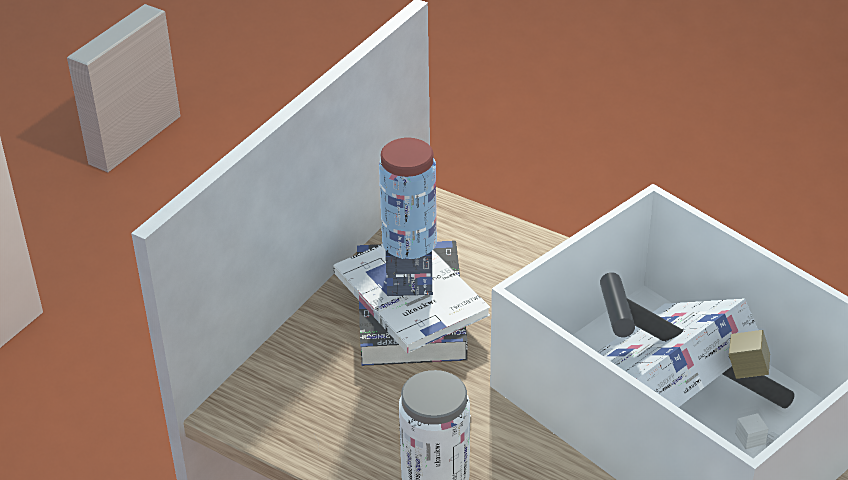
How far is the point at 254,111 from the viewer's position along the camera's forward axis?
3843 millimetres

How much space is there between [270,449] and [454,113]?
206.6cm

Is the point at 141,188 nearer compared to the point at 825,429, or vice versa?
the point at 825,429

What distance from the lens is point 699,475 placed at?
1.680 metres

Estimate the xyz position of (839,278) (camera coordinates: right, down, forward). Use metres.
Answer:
(0.921, 0.085, 3.315)

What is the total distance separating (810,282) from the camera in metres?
1.828

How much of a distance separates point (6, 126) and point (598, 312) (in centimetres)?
224.3

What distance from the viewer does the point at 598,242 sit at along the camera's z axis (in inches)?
76.12

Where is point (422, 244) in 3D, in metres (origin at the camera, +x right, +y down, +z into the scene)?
(-0.002, 0.006, 1.928)

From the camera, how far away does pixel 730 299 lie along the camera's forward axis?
187.2 centimetres

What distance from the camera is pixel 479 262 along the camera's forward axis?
6.968 ft

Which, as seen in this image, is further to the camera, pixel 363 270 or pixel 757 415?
pixel 363 270

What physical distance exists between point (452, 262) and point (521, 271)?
23.5 centimetres

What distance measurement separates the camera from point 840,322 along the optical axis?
1.820 m

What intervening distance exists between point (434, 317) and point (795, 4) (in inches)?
101.51

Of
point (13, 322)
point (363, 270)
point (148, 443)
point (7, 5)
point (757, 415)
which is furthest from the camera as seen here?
point (7, 5)

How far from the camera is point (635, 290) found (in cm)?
206.7

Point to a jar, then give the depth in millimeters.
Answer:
[408,198], 1874 millimeters
